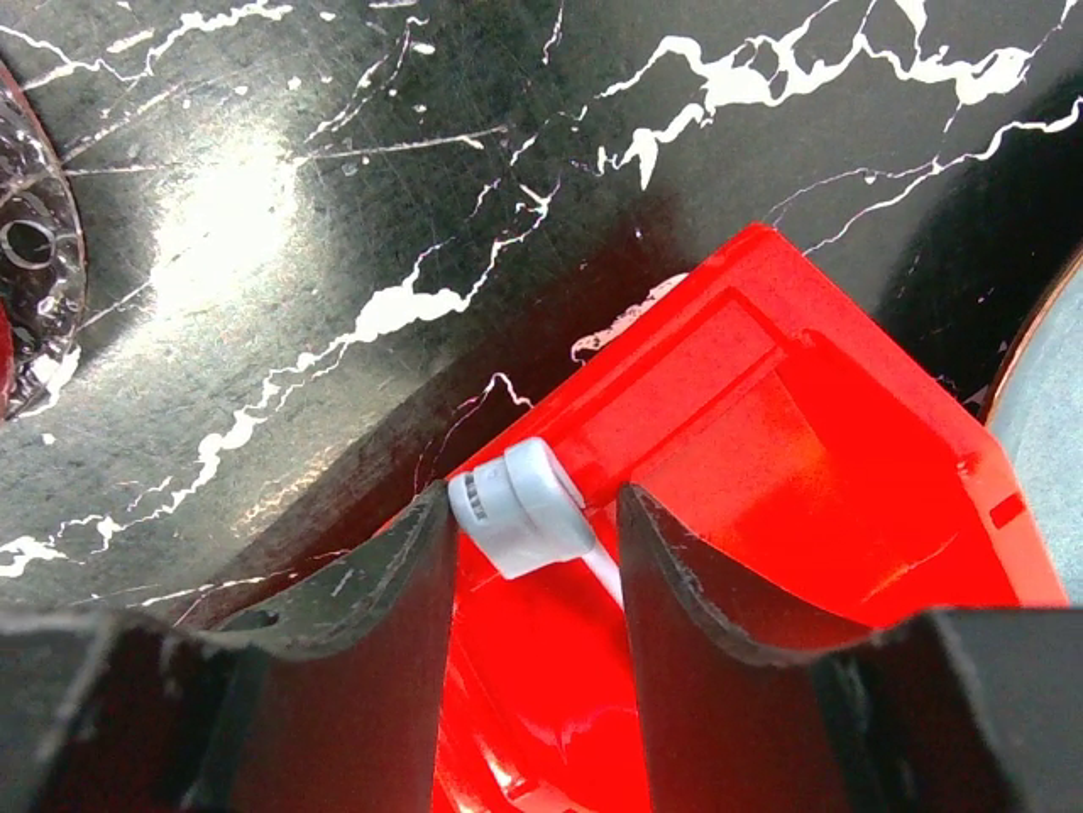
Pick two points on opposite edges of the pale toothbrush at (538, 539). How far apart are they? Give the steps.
Real size ~ 2.2 cm
Edges: (493, 563), (585, 515)
Size in the image = sqrt((585 - 493)**2 + (563 - 515)**2) = 104 px
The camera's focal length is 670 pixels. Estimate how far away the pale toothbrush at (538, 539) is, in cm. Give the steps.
Depth = focal length * real size / size in the image = 670 * 2.2 / 104 = 14.2 cm
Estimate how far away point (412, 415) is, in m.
0.179
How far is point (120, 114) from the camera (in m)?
0.133
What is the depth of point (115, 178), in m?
0.138
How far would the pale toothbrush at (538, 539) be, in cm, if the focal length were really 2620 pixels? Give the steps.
Depth = focal length * real size / size in the image = 2620 * 2.2 / 104 = 55.4 cm
